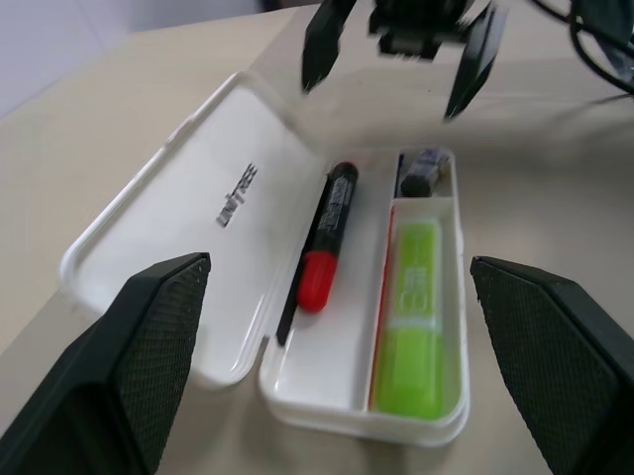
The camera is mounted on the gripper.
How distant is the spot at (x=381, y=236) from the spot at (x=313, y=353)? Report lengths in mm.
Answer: Roughly 84 mm.
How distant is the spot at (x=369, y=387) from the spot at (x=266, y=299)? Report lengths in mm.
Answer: Roughly 67 mm.
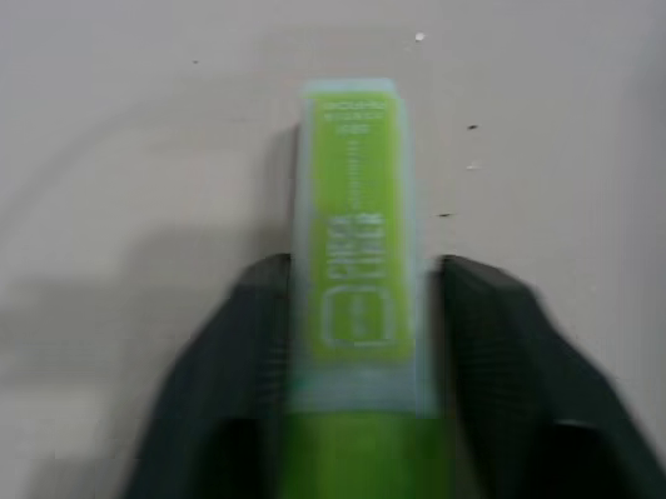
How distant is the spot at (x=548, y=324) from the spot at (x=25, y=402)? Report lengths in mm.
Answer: Roughly 99 mm.
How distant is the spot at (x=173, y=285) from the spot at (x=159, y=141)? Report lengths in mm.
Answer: Roughly 41 mm.
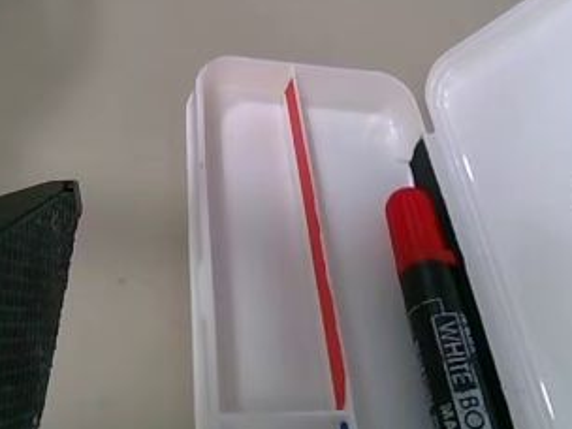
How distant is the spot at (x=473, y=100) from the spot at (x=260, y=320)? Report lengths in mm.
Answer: Roughly 110 mm.
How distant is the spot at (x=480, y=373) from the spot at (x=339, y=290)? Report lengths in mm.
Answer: Roughly 49 mm.
